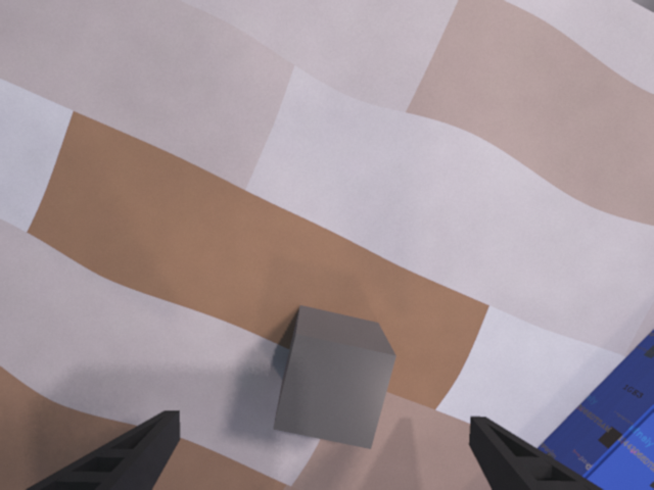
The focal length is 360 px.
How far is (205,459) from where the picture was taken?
145 mm

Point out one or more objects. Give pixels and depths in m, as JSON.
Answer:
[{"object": "cube", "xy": [334, 378], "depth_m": 0.110}]

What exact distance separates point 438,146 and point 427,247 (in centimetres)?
3.8

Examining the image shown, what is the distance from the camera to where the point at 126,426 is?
0.142 metres

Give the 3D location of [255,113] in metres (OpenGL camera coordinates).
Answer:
(-0.026, 0.047, -0.131)

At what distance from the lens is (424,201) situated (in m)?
0.136

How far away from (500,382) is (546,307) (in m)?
0.035

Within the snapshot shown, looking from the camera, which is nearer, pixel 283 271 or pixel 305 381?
pixel 305 381

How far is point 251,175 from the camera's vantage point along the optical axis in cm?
13.3

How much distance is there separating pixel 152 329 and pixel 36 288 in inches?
1.77

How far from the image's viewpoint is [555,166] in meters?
0.137

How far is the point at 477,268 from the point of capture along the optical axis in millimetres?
140

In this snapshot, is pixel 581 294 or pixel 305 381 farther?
pixel 581 294

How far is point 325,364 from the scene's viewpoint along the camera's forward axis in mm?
110

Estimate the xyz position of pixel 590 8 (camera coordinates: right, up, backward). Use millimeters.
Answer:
(95, 85, -131)

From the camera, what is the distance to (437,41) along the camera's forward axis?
13.0cm

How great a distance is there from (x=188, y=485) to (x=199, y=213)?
0.359ft
